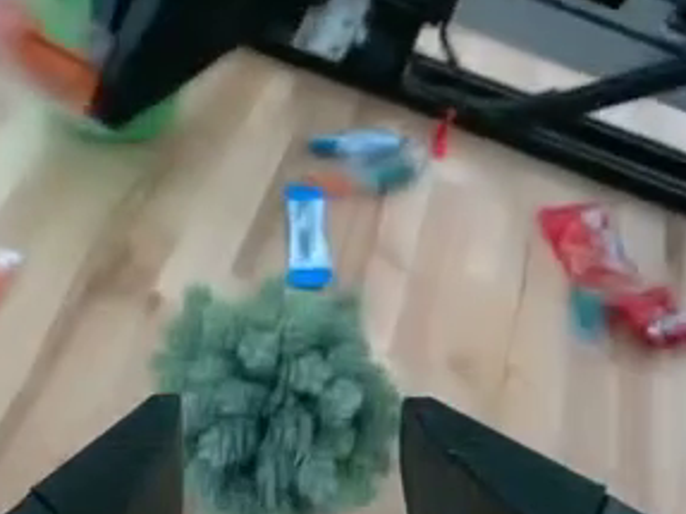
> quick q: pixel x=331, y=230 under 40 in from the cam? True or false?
True.
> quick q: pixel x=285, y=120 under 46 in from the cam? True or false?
True.
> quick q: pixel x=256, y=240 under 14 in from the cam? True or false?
False.
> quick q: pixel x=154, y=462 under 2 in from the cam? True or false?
False.
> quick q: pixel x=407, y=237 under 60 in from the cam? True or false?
True.
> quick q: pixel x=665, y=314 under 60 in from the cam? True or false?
True.
